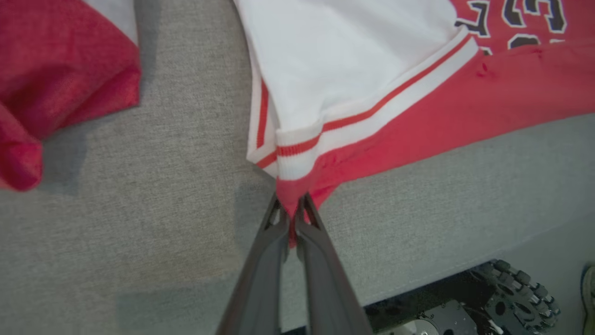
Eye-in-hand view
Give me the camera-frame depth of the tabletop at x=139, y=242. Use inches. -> roughly 4.7 inches
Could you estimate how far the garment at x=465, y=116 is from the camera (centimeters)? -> roughly 16.4 centimeters
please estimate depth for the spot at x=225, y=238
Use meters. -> roughly 0.133 meters
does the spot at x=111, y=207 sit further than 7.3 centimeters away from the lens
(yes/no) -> yes
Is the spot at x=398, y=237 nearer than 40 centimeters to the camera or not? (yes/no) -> yes
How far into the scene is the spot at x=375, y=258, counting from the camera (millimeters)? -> roughly 162 millimeters
